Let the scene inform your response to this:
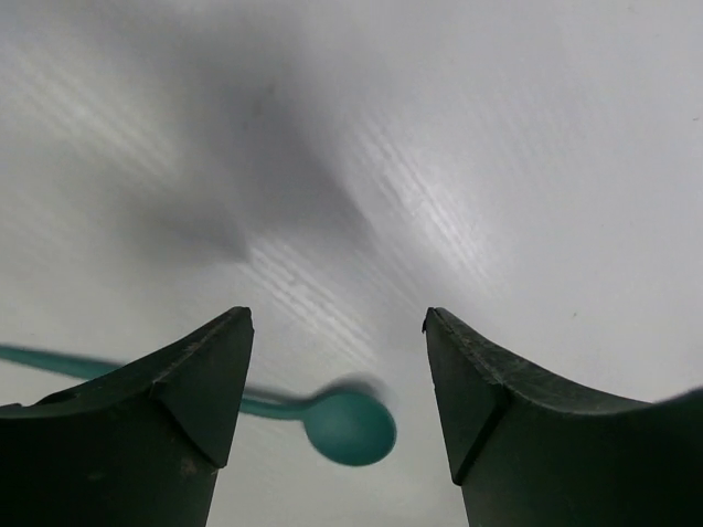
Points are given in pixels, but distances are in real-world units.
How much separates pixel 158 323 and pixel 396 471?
0.159 meters

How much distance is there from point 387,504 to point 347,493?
31 mm

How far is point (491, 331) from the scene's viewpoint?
0.210 m

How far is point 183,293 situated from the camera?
6.58 inches

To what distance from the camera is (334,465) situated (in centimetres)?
23.3

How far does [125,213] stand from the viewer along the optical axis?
0.489 feet

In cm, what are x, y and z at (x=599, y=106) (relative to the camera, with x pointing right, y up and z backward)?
(9.6, 6.1, -16.6)

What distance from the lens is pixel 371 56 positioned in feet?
0.465

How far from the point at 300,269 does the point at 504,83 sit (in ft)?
0.336

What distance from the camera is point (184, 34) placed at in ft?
0.422

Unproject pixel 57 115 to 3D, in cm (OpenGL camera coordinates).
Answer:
(-9.0, 4.5, -13.2)

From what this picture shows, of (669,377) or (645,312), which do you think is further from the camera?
(669,377)

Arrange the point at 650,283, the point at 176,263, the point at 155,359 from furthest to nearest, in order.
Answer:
the point at 650,283 → the point at 176,263 → the point at 155,359

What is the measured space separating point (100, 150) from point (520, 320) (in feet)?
0.622

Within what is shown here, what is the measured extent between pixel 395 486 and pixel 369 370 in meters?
0.095

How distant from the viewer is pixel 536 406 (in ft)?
0.209

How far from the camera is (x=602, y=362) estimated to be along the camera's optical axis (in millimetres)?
238

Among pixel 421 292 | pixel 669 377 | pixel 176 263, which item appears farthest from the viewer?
pixel 669 377

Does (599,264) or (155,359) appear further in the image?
(599,264)

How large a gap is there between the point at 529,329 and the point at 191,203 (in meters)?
0.167

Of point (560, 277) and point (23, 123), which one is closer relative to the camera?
point (23, 123)

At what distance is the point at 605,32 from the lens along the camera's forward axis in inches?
6.03

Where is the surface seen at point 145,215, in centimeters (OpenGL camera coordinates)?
(-7.2, 1.7, -15.1)
